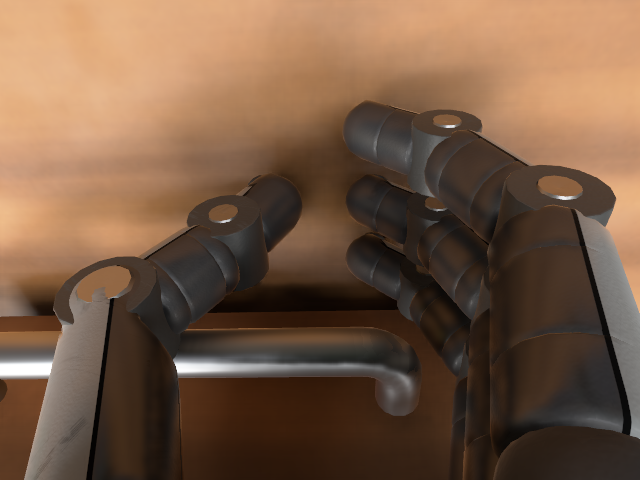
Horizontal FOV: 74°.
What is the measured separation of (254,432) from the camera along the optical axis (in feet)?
0.411

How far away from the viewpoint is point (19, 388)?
141 millimetres

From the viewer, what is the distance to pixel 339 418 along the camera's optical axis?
0.417 feet

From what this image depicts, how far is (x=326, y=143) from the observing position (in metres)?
0.136

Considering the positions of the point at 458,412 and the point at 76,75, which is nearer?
the point at 458,412

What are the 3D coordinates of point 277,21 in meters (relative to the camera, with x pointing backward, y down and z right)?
(-0.114, -0.058, -0.011)

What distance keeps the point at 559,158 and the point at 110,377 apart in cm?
13.8

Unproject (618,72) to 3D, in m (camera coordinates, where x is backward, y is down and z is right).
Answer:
(-0.120, -0.047, 0.083)

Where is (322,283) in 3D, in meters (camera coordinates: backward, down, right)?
(-0.174, 0.018, 0.001)

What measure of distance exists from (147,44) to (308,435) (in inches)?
4.70

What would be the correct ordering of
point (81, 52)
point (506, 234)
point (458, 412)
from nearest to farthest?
point (506, 234), point (458, 412), point (81, 52)

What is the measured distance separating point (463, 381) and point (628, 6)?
0.104 metres

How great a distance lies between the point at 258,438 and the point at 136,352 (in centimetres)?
6.0

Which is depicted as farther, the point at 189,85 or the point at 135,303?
the point at 189,85

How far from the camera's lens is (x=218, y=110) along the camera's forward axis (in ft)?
0.426

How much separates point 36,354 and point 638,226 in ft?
0.629

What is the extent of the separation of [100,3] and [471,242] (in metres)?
0.113

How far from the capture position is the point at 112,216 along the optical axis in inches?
6.14

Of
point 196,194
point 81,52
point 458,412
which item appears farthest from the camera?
point 196,194

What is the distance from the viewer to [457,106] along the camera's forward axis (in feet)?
0.417

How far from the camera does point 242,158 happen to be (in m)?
0.140

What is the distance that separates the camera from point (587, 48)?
116mm

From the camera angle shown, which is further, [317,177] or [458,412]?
[317,177]
